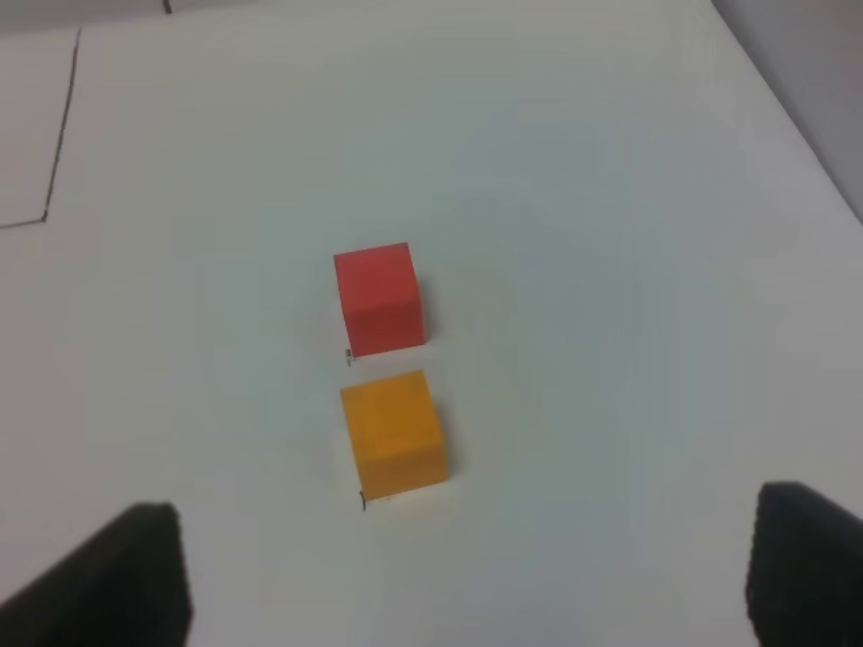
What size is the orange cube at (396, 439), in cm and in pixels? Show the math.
Real span: about 5.5 cm
Opposite edges: (382, 380), (409, 490)
Span in pixels = sqrt((409 - 382)^2 + (490 - 380)^2) = 113 px
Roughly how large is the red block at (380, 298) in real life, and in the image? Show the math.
Real span: about 5.7 cm
Opposite edges: (370, 248), (390, 349)
Span in pixels = sqrt((390 - 370)^2 + (349 - 248)^2) = 103 px
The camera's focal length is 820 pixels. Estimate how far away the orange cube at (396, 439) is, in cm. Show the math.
Distance from the camera = focal length * real span / span in pixels = 820 * 5.5 / 113 = 39.9 cm
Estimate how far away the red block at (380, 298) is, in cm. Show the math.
Distance from the camera = focal length * real span / span in pixels = 820 * 5.7 / 103 = 45.4 cm
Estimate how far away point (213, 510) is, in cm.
39.8
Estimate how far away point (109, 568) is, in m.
0.096
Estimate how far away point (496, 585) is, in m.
0.369
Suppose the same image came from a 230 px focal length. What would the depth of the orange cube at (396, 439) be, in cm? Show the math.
Distance from the camera = focal length * real span / span in pixels = 230 * 5.5 / 113 = 11.2 cm
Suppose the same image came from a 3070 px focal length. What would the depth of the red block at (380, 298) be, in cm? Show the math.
Distance from the camera = focal length * real span / span in pixels = 3070 * 5.7 / 103 = 169.9 cm
